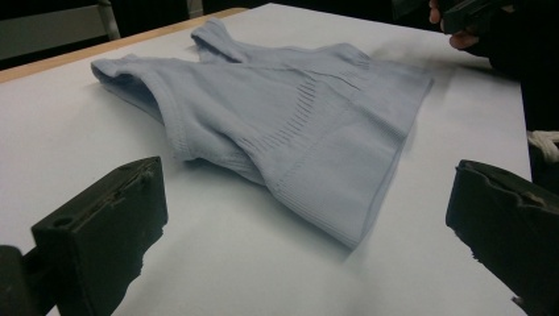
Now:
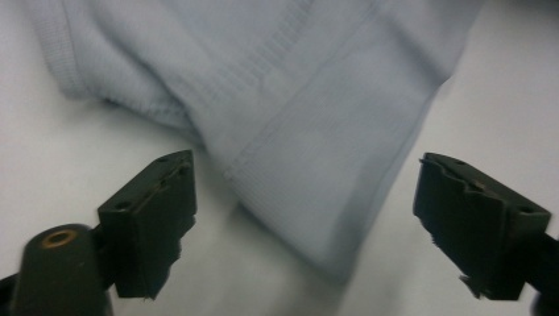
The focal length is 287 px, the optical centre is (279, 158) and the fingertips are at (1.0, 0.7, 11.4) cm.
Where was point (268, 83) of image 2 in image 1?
[293, 142]
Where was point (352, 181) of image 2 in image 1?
[354, 193]
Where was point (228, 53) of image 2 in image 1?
[267, 129]
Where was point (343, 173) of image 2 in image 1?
[347, 189]
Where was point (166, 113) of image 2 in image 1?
[235, 162]
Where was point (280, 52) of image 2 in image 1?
[297, 127]
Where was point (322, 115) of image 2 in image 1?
[328, 158]
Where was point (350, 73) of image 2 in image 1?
[342, 136]
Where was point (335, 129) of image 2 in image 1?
[338, 165]
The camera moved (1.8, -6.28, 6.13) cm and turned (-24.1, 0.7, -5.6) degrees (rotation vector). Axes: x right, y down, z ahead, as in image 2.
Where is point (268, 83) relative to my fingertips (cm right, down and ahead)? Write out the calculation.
Same point in image 1: (293, 142)
Lens distortion: small
Without the rotation = (293, 142) rotated by (24.1, -0.7, 5.6) degrees = (299, 12)
Disparity in y = 12 − 83 = -71 px
Pixels from centre = 12 − 158 = -146 px
Depth = (focal length × move down − pixels from centre × move ahead) ÷ disparity = (287 × (-6.28) − (-146) × 6.13) ÷ (-71) = (-1802.36 − (-894.98)) ÷ (-71) = -907.38 ÷ (-71) = 12.8 cm
Right of the camera = (x − centre x) × depth ÷ focal length = (268 − 279) × 12.8 ÷ 287 = -0.5 cm
Down from the camera = (y − centre y) × depth ÷ focal length = (83 − 158) × 12.8 ÷ 287 = -3.3 cm
From the fingertips = (right, down, depth) − fingertips = (-0.5, -3.3, 12.8) − (1.0, 0.7, 11.4) = (-1.5, -4.0, 1.4) cm
Would closing now pinch that exact spot? no
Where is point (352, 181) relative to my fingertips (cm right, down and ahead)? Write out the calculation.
Same point in image 1: (354, 193)
Lens distortion: small
Without the rotation = (354, 193) rotated by (24.1, -0.7, 5.6) degrees = (355, 77)
Disparity in y = 77 − 181 = -104 px
Pixels from centre = 77 − 158 = -81 px
Depth = (focal length × move down − pixels from centre × move ahead) ÷ disparity = (287 × (-6.28) − (-81) × 6.13) ÷ (-104) = (-1802.36 − (-496.53)) ÷ (-104) = -1305.83 ÷ (-104) = 12.6 cm
Right of the camera = (x − centre x) × depth ÷ focal length = (352 − 279) × 12.6 ÷ 287 = 3.2 cm
Down from the camera = (y − centre y) × depth ÷ focal length = (181 − 158) × 12.6 ÷ 287 = 1.0 cm
From the fingertips = (right, down, depth) − fingertips = (3.2, 1.0, 12.6) − (1.0, 0.7, 11.4) = (2.2, 0.3, 1.2) cm
Would closing now pinch that exact spot? maybe
